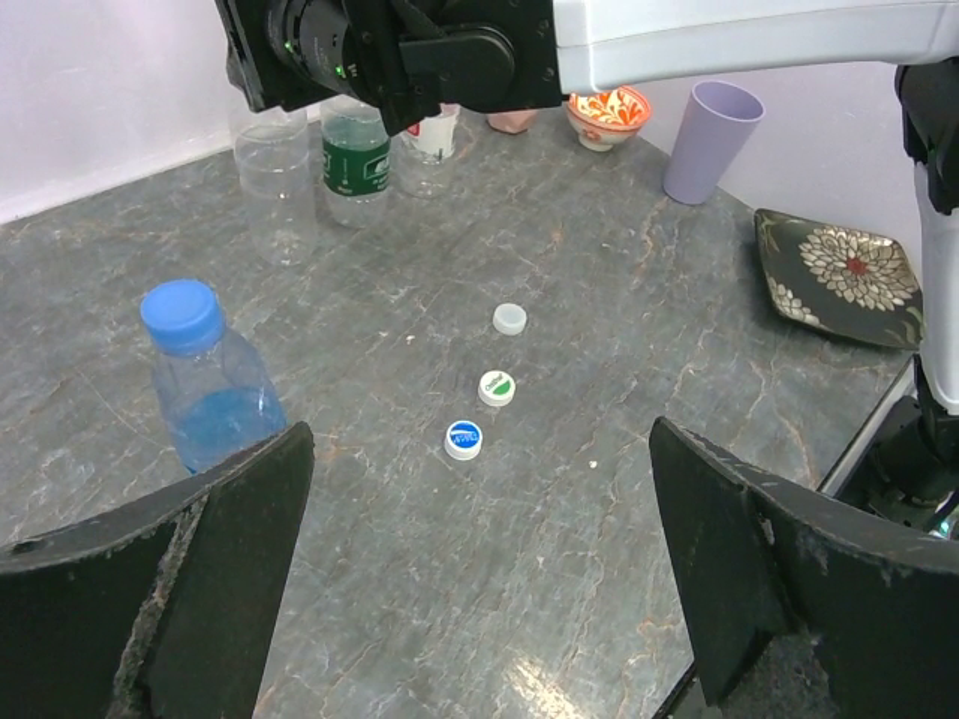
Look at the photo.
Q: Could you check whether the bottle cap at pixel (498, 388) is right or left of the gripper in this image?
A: Right
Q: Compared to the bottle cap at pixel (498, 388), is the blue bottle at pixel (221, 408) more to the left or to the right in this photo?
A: Left
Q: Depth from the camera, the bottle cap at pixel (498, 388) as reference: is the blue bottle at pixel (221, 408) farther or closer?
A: Closer
